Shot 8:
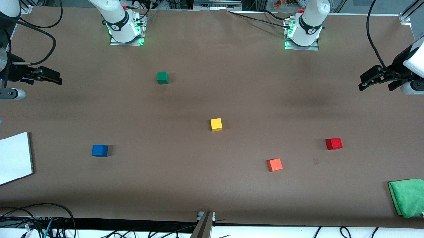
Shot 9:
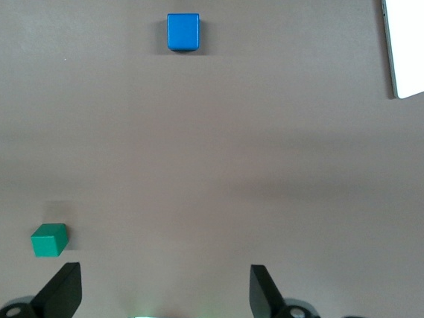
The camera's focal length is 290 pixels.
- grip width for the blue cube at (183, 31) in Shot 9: 51 mm
